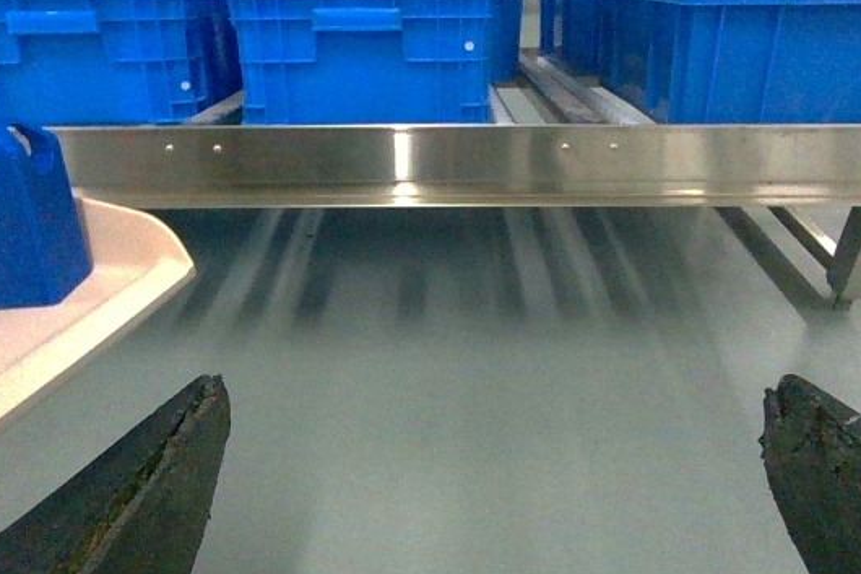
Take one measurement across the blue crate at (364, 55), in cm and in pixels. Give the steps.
Actual span ≈ 28.6 cm
Endpoints: (242, 57), (487, 54)
Apparent span = √((487 − 242)² + (57 − 54)²) = 245 px
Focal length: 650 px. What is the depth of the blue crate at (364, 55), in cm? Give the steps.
Distance = focal length × actual span / apparent span = 650 × 28.6 / 245 = 75.9 cm
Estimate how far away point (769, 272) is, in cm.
118.5
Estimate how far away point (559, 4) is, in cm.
136.6
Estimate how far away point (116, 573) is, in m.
0.07
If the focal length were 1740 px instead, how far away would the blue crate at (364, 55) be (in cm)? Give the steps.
Distance = focal length × actual span / apparent span = 1740 × 28.6 / 245 = 203.1 cm
